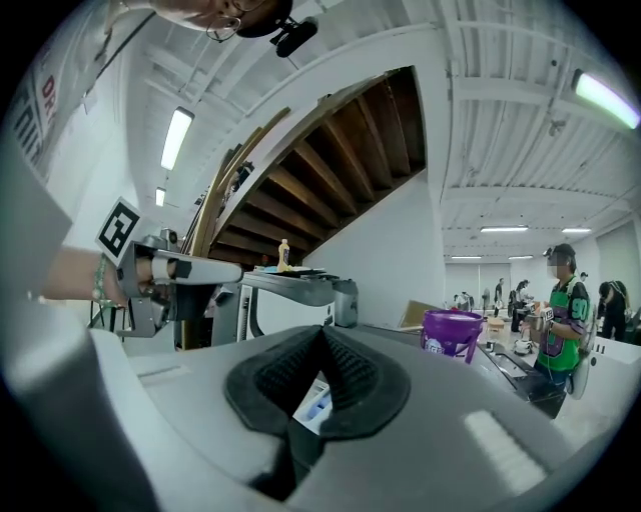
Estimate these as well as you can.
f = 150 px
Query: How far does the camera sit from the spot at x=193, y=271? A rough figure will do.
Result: about 12 centimetres
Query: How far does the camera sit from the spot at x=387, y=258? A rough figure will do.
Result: about 162 centimetres
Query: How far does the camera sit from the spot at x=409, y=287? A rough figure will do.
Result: about 146 centimetres
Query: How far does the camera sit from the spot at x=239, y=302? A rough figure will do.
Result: about 68 centimetres
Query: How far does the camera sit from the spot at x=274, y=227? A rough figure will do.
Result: about 163 centimetres
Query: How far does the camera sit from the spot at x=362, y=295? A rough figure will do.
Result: about 168 centimetres
